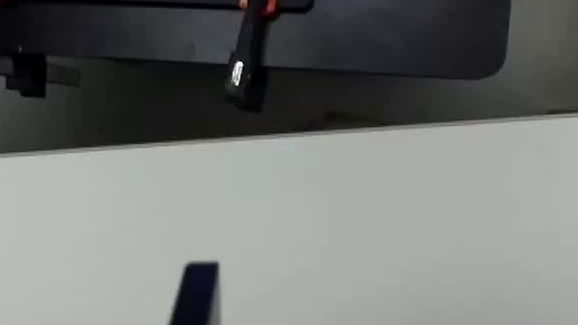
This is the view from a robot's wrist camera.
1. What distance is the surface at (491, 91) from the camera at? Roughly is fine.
The depth is 1.50 meters.
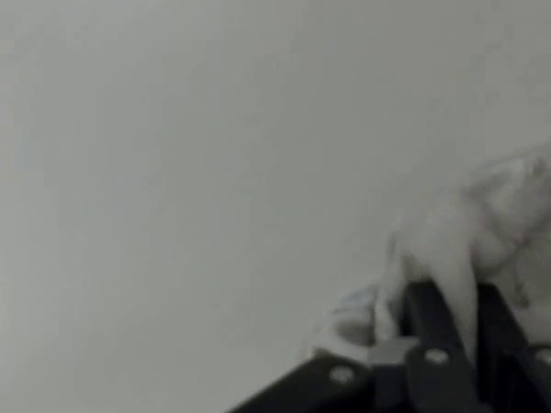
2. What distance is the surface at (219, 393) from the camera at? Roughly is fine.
The depth is 0.18 meters.
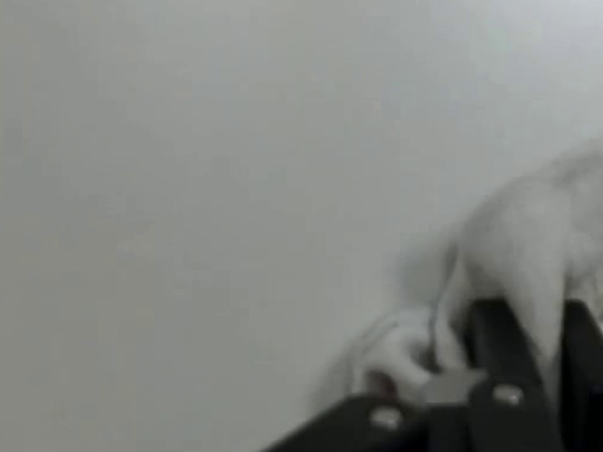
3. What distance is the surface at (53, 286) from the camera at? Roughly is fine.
The depth is 0.16 meters.
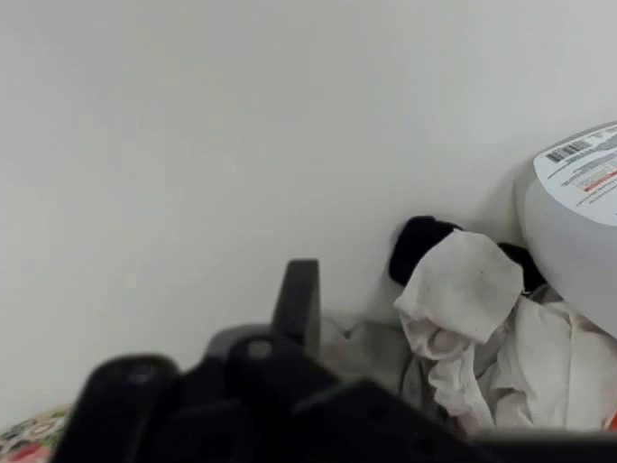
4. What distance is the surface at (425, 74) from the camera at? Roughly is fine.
The depth is 0.49 meters.
